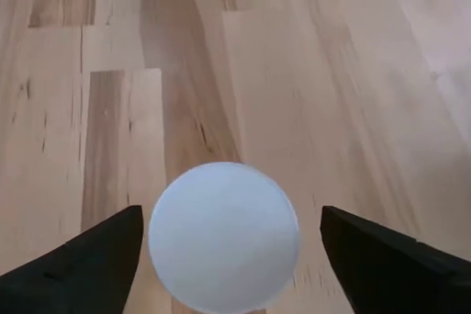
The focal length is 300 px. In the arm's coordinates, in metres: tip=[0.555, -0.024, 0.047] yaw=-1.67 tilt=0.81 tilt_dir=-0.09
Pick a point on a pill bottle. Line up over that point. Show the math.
Pill bottle: pixel (224, 239)
Where the gripper would land: (237, 215)
Offset right in the picture ~ -0.006 m
Offset up in the picture ~ -0.014 m
Picture right, in the arm's axes = (cos(yaw), sin(yaw)) = (cos(-1.67), sin(-1.67)) = (-0.099, -0.995)
Picture up, in the arm's axes = (-sin(yaw), cos(yaw)) = (0.995, -0.099)
Move = offset right * picture right + offset up * picture up = -0.006 * (-0.099, -0.995) + (-0.014) * (0.995, -0.099) = (-0.013, 0.007) m
New position = tip + move = (0.555, -0.024) + (-0.013, 0.007) = (0.542, -0.017) m
Length of the move = sqrt((-0.013)**2 + 0.007**2) = 0.015 m
Lined up before moving (within 0.02 m)? 0.015 < 0.02, so yes
